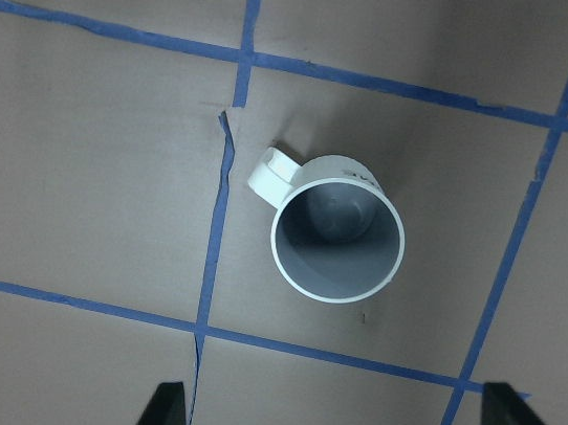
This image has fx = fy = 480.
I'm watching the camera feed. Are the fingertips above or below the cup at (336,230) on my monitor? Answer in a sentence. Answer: The fingertips appear below the cup at (336,230) in the shot.
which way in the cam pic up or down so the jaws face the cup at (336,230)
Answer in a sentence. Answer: Shift up, then it points at the cup at (336,230).
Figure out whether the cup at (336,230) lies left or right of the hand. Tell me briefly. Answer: The cup at (336,230)? right.
